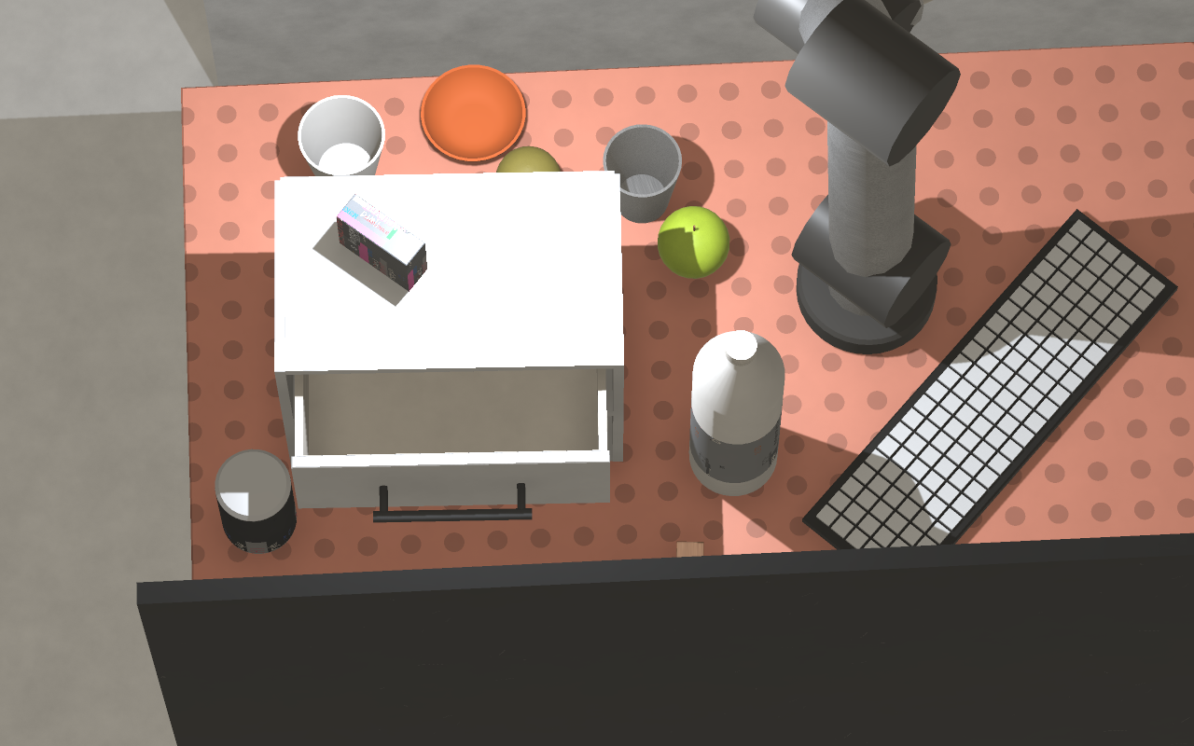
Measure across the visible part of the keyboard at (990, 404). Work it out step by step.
Actual size: about 12.9 cm
Edge pixels: (942, 361), (1038, 447)
Apparent size = sqrt((1038 - 942)^2 + (447 - 361)^2) = 129 px
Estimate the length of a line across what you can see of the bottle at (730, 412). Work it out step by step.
Actual size: about 8.7 cm
Edge pixels: (691, 409), (781, 417)
Apparent size = sqrt((781 - 691)^2 + (417 - 409)^2) = 90 px
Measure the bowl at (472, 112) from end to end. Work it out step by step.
Actual size: about 10.5 cm
Edge pixels: (421, 112), (524, 112)
Apparent size = 524 - 421 = 103 px
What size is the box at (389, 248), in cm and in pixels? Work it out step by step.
Actual size: about 9.8 cm
Edge pixels: (339, 213), (423, 272)
Apparent size = sqrt((423 - 339)^2 + (272 - 213)^2) = 103 px
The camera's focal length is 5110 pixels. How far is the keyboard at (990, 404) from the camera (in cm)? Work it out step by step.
Depth = focal length * actual size / apparent size = 5110 * 12.9 / 129 = 511.0 cm
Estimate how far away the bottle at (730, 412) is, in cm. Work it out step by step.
Depth = focal length * actual size / apparent size = 5110 * 8.7 / 90 = 494.0 cm
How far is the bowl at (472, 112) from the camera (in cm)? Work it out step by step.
Depth = focal length * actual size / apparent size = 5110 * 10.5 / 103 = 520.9 cm
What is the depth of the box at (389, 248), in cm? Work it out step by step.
Depth = focal length * actual size / apparent size = 5110 * 9.8 / 103 = 486.2 cm
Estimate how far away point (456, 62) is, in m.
6.06
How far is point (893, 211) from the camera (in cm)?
481.3
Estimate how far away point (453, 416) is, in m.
4.94
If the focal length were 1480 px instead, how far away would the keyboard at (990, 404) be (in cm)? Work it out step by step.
Depth = focal length * actual size / apparent size = 1480 * 12.9 / 129 = 148.0 cm
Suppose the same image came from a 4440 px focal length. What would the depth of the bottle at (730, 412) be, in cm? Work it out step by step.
Depth = focal length * actual size / apparent size = 4440 * 8.7 / 90 = 429.2 cm
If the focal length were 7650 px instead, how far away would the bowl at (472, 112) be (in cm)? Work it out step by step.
Depth = focal length * actual size / apparent size = 7650 * 10.5 / 103 = 779.9 cm
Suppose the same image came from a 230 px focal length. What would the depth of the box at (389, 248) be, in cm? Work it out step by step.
Depth = focal length * actual size / apparent size = 230 * 9.8 / 103 = 21.9 cm
